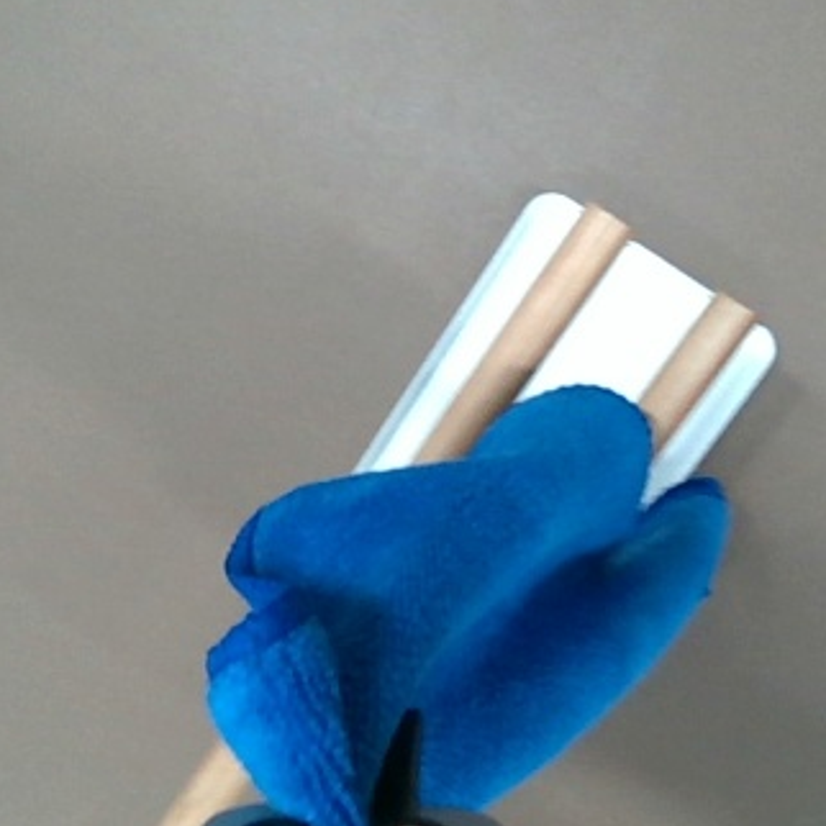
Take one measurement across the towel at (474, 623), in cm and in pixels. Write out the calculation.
Physical size ≈ 5.9 cm
Opposite edges: (415, 468), (532, 772)
Size in the image = √((532 - 415)² + (772 - 468)²) = 326 px
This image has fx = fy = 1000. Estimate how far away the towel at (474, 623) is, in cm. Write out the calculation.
Depth = focal length × physical size / size in the image = 1000 × 5.9 / 326 = 18.1 cm
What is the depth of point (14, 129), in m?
0.421
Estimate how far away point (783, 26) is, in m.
0.360
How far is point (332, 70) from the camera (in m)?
0.393
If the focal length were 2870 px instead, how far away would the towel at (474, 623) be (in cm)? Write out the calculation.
Depth = focal length × physical size / size in the image = 2870 × 5.9 / 326 = 51.9 cm
